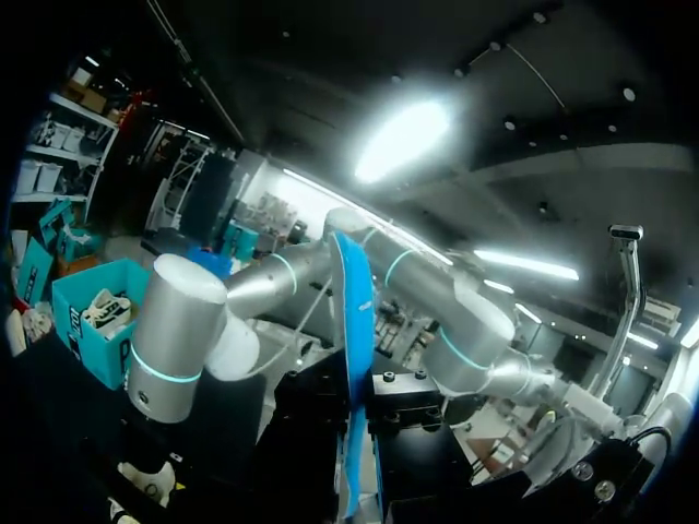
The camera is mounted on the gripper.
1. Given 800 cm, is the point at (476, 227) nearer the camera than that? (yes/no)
yes
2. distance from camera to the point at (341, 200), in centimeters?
about 560.1 cm
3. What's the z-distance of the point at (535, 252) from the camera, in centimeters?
about 384.9 cm
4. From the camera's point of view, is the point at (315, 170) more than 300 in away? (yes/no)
no
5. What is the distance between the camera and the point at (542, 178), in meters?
about 2.125 m
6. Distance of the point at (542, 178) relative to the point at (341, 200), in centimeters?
about 450.9 cm
